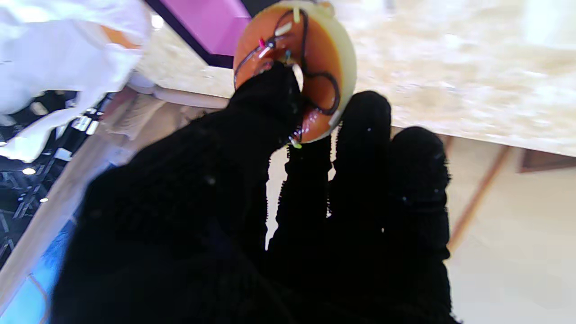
How far do you reckon the surface at (425, 20) is from the surface at (555, 294)?
[1] 124.1 centimeters [2] 29.5 centimeters [3] 254.2 centimeters [4] 60.5 centimeters
Answer: [2]
In terms of depth, which comes first from the camera: the surface at (561, 111) or the surface at (410, 110)?
[1] the surface at (410, 110) [2] the surface at (561, 111)
Answer: [2]
what's the real distance the surface at (561, 111) to the surface at (106, 132)
[1] 43.2 centimeters [2] 74.4 centimeters [3] 127.9 centimeters
Answer: [3]
Find the depth of the surface at (429, 114).
[1] 54.6 centimeters [2] 90.9 centimeters [3] 32.8 centimeters
Answer: [3]
Which is at less depth: the surface at (555, 294) or the surface at (425, 20)?
[1] the surface at (555, 294) [2] the surface at (425, 20)
Answer: [2]
camera to the surface at (106, 132) distance pls
[1] 169.4 centimeters [2] 101.4 centimeters
Answer: [2]
